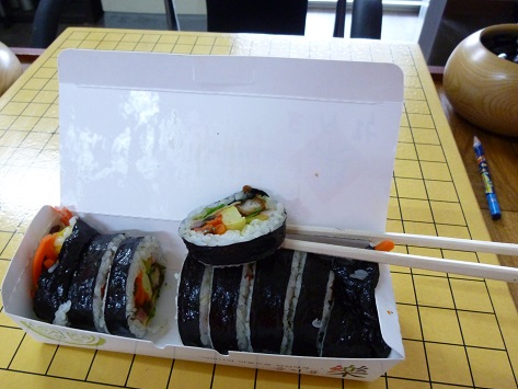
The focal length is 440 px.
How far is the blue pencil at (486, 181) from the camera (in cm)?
40.9
